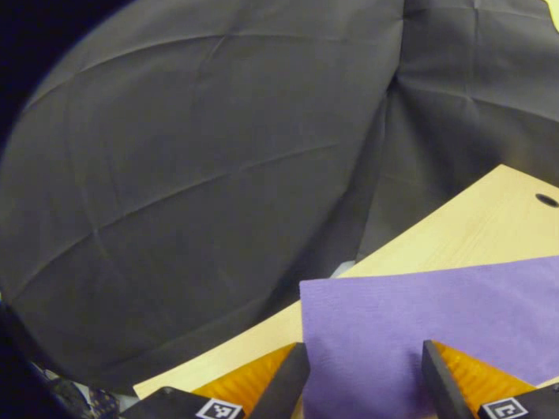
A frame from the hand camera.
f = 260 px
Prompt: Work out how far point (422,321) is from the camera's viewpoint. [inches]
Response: 6.5 in

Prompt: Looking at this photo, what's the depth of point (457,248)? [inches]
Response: 9.6 in

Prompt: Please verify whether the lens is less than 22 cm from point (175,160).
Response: No

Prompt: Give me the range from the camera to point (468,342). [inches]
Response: 5.2 in

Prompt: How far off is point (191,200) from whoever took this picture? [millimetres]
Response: 563 mm

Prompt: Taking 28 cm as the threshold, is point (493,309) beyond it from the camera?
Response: No

